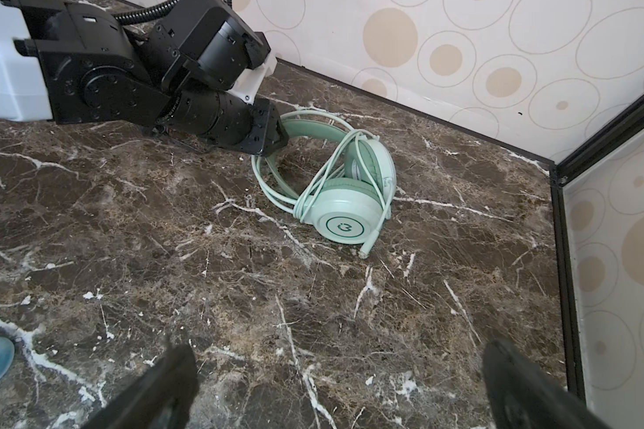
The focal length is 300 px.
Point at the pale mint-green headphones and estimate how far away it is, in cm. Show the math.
Pixel: (344, 204)
Opposite edges: (300, 221), (355, 129)
Size in the image = √((355 - 300)² + (221 - 129)²) = 107 px
True size ≈ 13.1 cm
Distance from the camera = focal length · true size / size in the image = 300 · 13.1 / 107 = 36.7 cm
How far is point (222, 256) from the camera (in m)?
0.400
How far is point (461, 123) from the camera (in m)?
0.623
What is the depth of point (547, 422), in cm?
6.7
